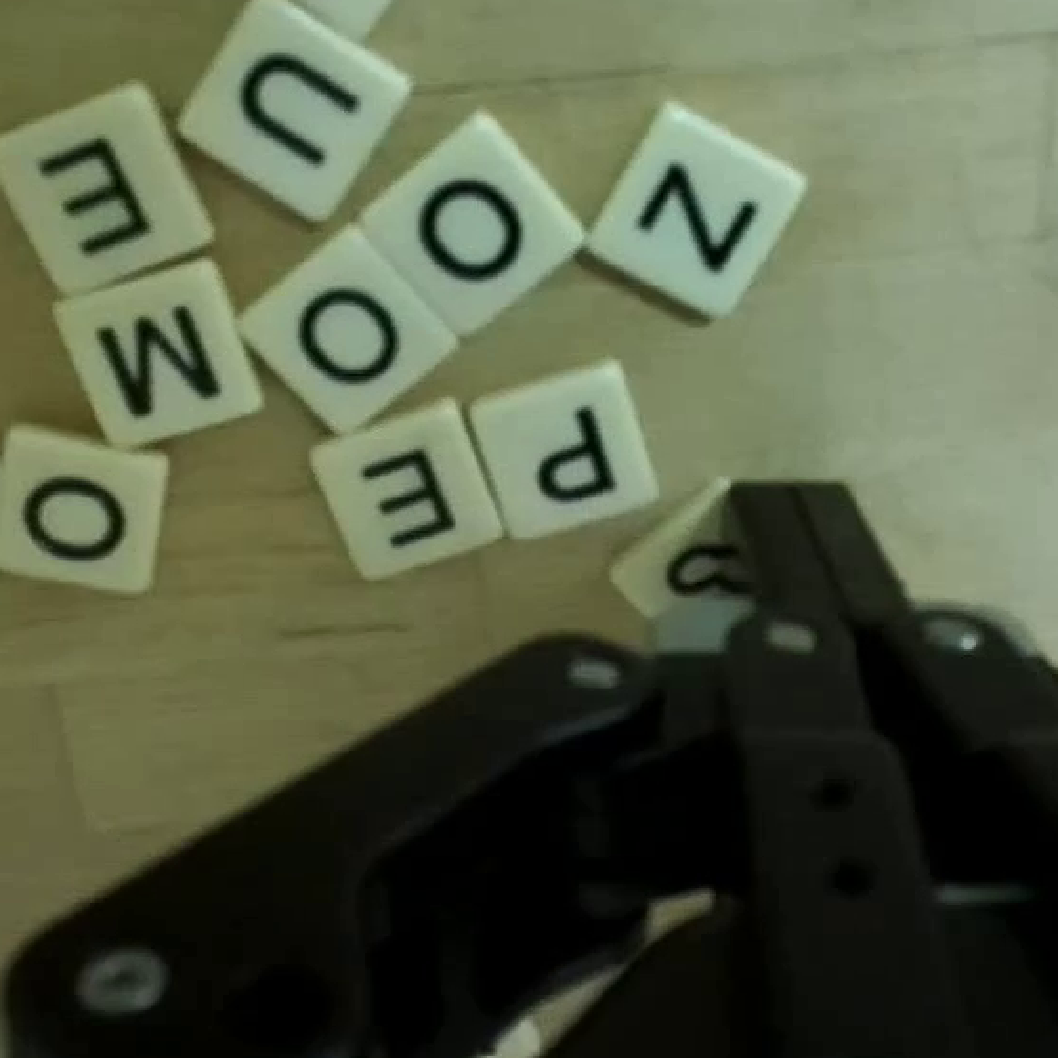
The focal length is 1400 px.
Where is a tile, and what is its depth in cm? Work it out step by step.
Pixel: (293, 107)
Opposite edges: (215, 58), (368, 154)
Size in the image = √((368 - 215)² + (154 - 58)²) = 181 px
True size ≈ 1.9 cm
Distance = focal length × true size / size in the image = 1400 × 1.9 / 181 = 14.7 cm
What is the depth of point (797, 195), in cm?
15.6
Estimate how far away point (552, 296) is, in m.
0.16
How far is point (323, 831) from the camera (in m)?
0.10
